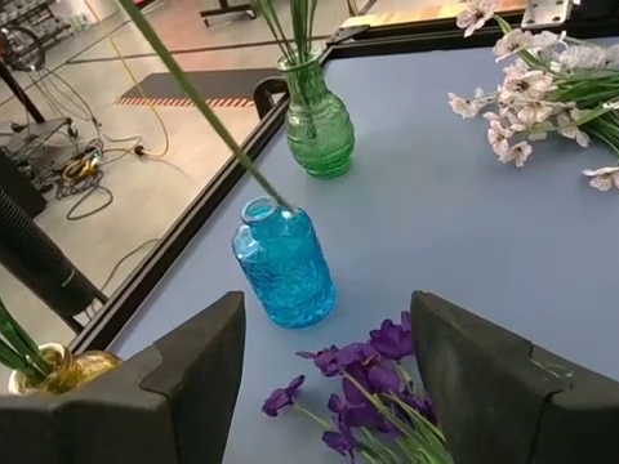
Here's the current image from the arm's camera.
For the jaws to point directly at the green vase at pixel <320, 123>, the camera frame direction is up.
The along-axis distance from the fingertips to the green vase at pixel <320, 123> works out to fourteen inches.
